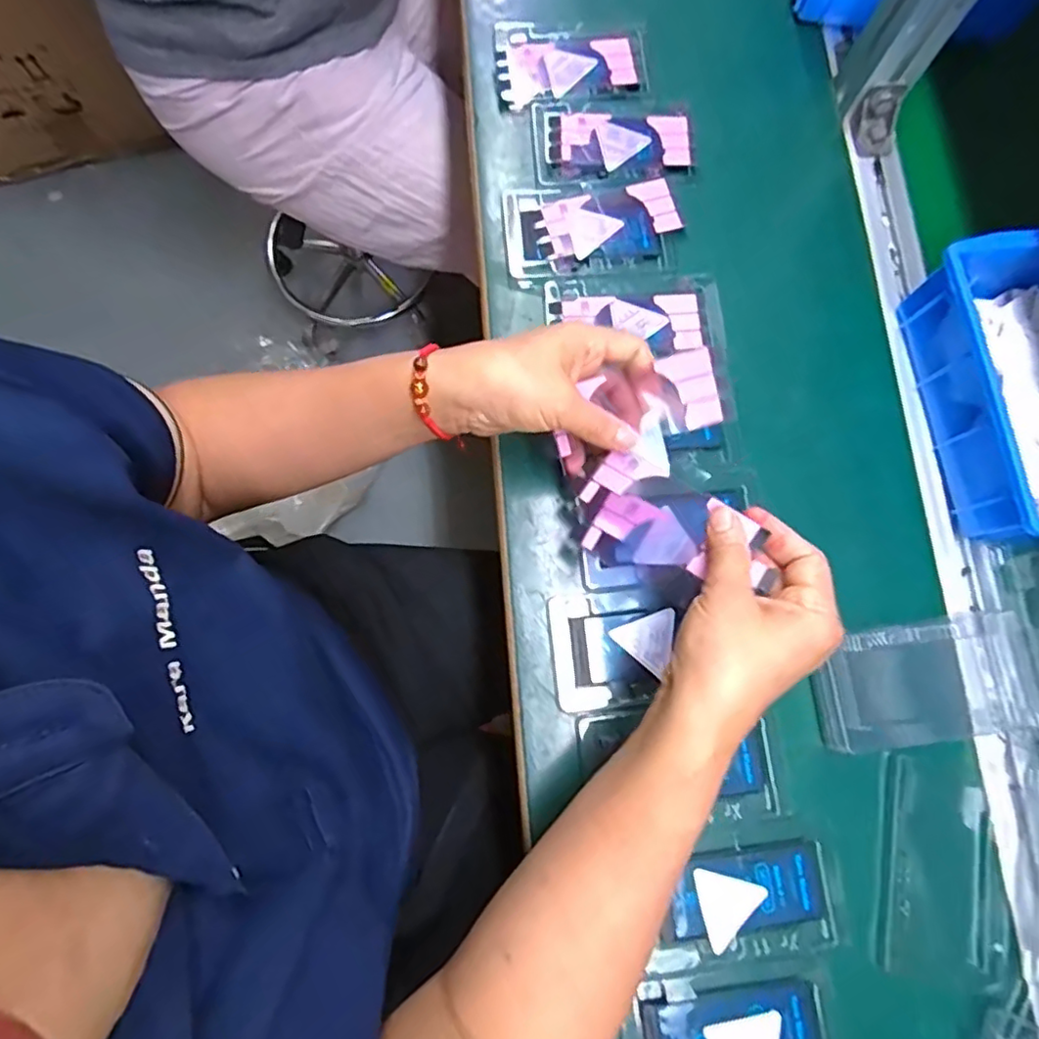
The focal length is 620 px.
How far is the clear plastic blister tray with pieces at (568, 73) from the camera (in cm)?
48.9
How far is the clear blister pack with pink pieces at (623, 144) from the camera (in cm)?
47.6
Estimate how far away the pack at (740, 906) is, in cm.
37.4
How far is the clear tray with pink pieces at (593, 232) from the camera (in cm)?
45.9
